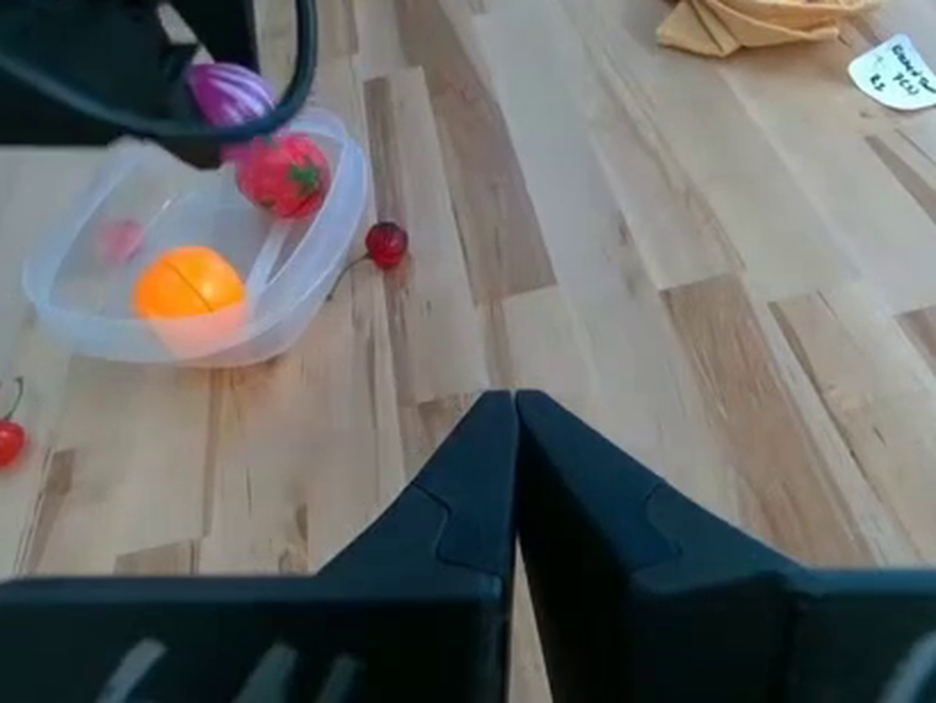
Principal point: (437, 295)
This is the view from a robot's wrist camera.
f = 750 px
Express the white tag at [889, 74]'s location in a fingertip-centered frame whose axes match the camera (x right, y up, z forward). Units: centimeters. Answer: (24.3, 14.6, 31.6)
